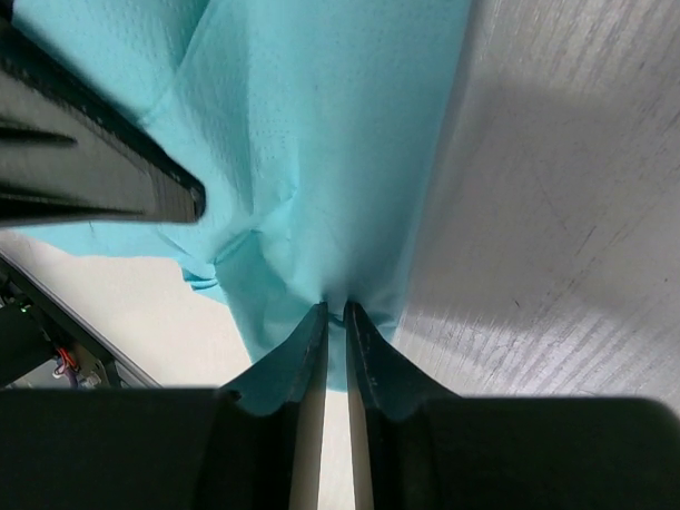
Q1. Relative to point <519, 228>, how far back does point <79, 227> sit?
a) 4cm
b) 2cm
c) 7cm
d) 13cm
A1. a

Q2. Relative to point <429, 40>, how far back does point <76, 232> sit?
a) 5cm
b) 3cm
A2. a

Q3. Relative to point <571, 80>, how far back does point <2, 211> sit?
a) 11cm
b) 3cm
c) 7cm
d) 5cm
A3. b

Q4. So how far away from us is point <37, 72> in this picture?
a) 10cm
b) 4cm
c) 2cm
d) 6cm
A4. a

